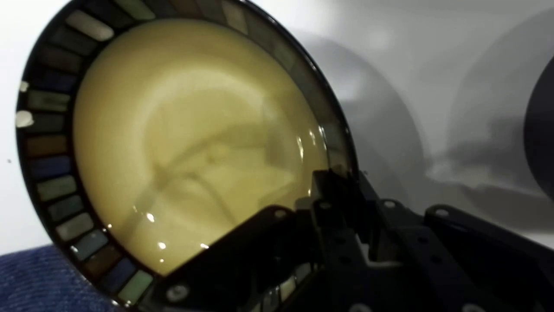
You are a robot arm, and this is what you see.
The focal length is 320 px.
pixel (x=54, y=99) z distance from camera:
19 cm
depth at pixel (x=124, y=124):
21 cm
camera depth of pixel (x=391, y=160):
23 cm
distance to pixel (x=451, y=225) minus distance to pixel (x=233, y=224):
-10 cm
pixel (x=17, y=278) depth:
24 cm
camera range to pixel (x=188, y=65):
20 cm
